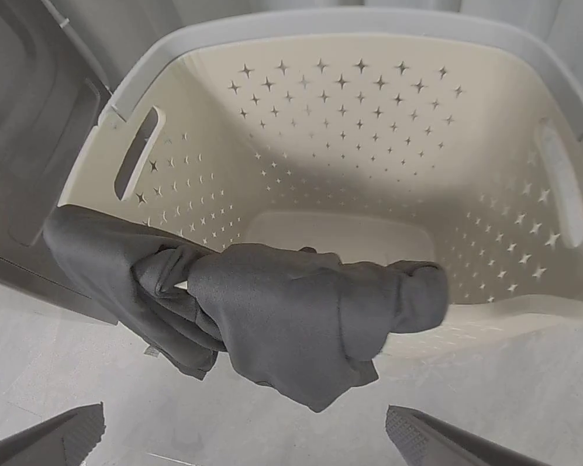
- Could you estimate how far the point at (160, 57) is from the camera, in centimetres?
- 28 centimetres.
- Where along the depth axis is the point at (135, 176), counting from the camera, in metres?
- Its depth is about 0.27 metres.
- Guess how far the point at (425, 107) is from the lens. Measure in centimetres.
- That's 32 centimetres.
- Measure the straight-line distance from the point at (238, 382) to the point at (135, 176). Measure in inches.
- Roughly 14 inches in a straight line.
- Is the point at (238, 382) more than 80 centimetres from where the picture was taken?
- No.
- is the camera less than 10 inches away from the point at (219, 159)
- No.
